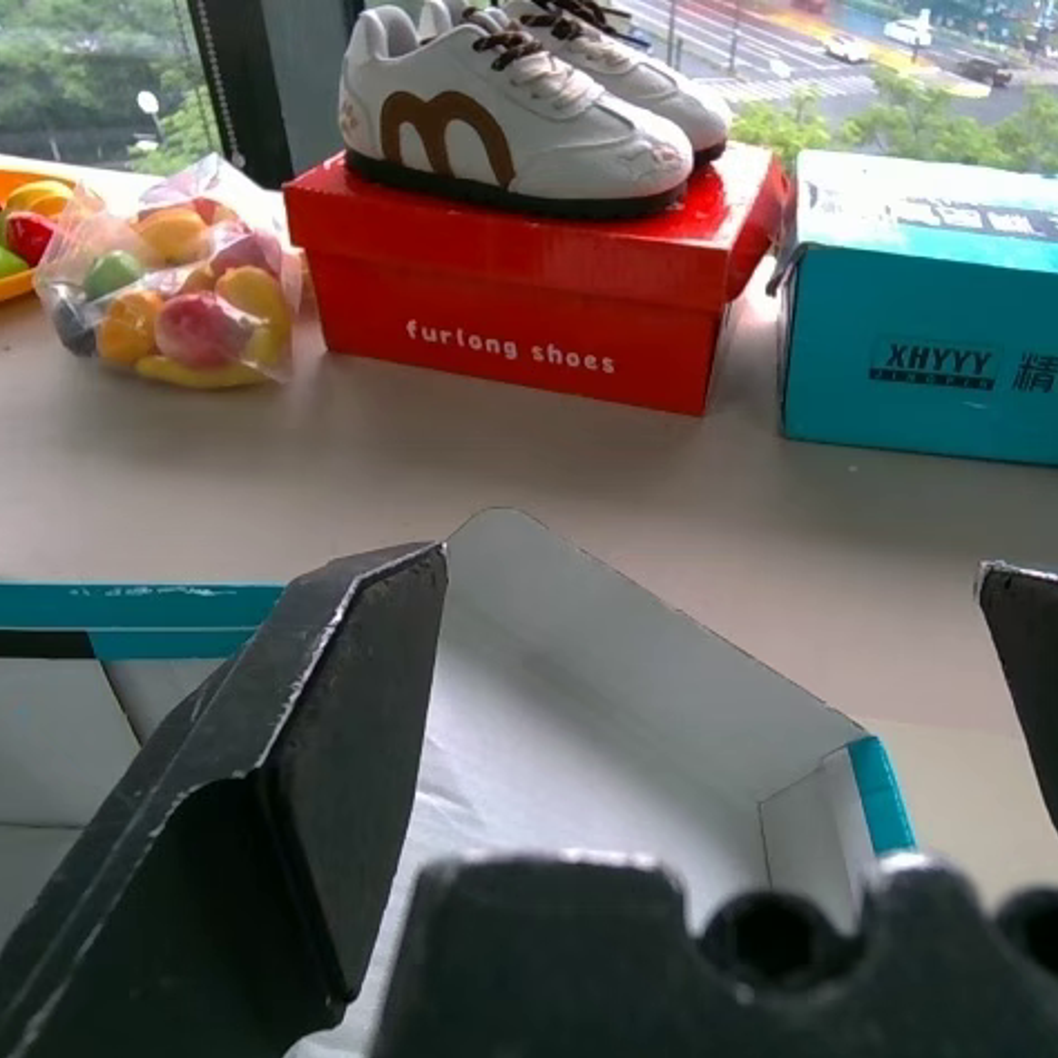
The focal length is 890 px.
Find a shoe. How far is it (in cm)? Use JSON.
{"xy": [469, 112], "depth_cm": 39.6}
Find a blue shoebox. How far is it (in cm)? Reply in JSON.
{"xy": [980, 311], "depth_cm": 38.9}
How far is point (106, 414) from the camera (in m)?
0.419
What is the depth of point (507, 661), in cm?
25.9
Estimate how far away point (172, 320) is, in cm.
42.0
